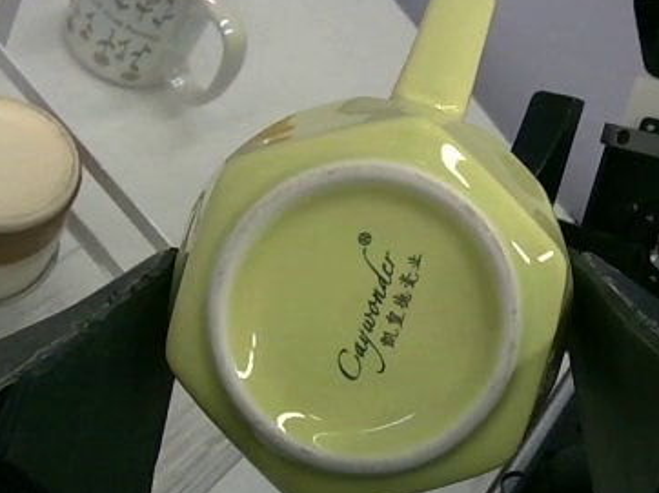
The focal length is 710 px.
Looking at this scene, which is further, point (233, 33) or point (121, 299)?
point (233, 33)

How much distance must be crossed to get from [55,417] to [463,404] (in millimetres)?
57

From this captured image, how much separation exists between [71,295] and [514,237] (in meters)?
0.376

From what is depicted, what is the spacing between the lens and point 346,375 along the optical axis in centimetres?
11.0

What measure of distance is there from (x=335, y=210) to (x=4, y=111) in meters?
0.259

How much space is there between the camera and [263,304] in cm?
11.1

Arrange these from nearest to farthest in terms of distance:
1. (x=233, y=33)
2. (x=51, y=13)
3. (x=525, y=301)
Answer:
(x=525, y=301) < (x=233, y=33) < (x=51, y=13)

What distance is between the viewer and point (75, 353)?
105 mm

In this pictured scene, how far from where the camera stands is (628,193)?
275 mm

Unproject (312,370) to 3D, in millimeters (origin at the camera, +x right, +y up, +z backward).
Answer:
(-2, -19, -111)

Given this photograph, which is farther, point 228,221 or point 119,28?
point 119,28

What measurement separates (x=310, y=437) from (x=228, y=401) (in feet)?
0.044

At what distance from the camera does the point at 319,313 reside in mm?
110

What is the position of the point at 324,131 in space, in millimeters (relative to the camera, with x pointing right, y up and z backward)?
(-1, 18, -112)

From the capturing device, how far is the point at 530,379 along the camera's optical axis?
0.361 feet

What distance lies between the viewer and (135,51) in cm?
47.4

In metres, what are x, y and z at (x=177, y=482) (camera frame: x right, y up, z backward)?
(-0.084, -0.132, -0.422)

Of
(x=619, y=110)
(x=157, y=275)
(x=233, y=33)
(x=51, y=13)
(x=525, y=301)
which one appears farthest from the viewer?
(x=619, y=110)

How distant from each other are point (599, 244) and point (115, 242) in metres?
0.307

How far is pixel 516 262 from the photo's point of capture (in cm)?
10.7

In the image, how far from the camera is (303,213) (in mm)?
109

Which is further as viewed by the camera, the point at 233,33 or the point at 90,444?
the point at 233,33

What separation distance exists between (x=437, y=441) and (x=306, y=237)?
0.036 metres
